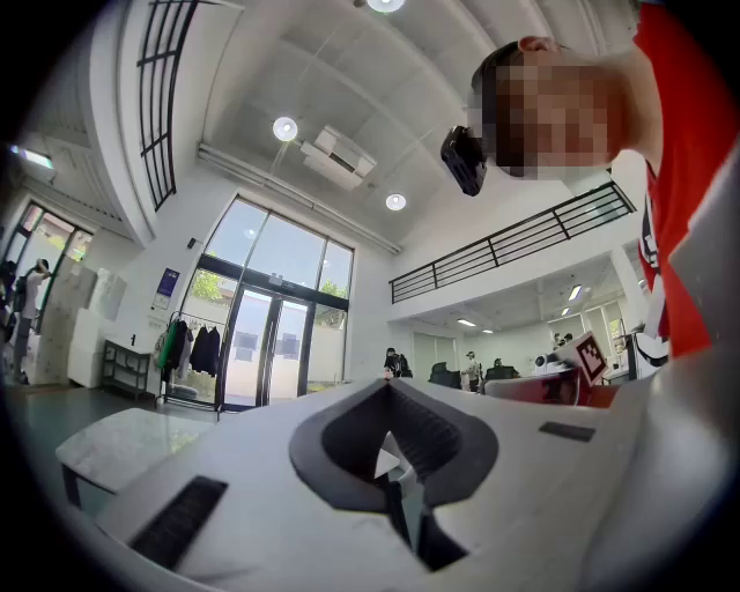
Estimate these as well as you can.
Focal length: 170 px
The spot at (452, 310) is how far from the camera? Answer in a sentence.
The spot at (452, 310) sits 4.02 meters from the camera.
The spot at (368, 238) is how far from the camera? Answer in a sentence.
The spot at (368, 238) sits 4.85 meters from the camera.
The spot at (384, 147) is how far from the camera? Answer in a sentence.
The spot at (384, 147) sits 3.21 meters from the camera.
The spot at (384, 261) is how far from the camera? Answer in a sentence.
The spot at (384, 261) sits 5.25 meters from the camera.
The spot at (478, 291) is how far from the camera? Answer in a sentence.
The spot at (478, 291) sits 3.16 meters from the camera.
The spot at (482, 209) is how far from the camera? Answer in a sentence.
The spot at (482, 209) sits 3.42 meters from the camera.
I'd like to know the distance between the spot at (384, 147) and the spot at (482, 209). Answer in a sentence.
The 3D distance between the spot at (384, 147) and the spot at (482, 209) comes to 2.63 meters.
